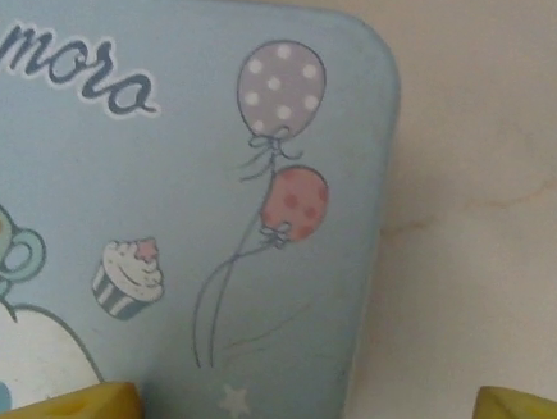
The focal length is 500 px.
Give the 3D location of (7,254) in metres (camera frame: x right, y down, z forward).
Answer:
(-0.053, 0.009, 0.099)

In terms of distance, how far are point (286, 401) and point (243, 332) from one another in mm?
14

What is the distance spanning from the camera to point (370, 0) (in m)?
0.16

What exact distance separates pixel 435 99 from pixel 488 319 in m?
0.07

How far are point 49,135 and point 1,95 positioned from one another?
0.043ft

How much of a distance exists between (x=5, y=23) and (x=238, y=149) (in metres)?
0.05

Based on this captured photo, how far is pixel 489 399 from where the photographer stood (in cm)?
8.4

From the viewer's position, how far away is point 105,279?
0.09 metres

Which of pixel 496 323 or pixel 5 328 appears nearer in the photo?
pixel 5 328

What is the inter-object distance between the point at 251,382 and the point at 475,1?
12.8 cm

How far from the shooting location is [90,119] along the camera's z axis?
0.09m

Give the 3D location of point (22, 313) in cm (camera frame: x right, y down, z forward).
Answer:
(-5.0, 2.0, 9.8)

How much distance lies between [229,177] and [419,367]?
9.9cm

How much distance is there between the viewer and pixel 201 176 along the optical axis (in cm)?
8.9

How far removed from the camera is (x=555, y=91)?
0.473ft

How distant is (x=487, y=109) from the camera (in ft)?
0.49

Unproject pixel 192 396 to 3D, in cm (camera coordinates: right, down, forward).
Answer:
(-1.5, 3.4, 9.0)

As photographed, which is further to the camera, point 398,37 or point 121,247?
point 398,37

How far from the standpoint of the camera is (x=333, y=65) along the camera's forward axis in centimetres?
8.4

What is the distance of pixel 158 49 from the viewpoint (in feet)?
0.30

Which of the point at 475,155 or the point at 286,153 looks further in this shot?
the point at 475,155
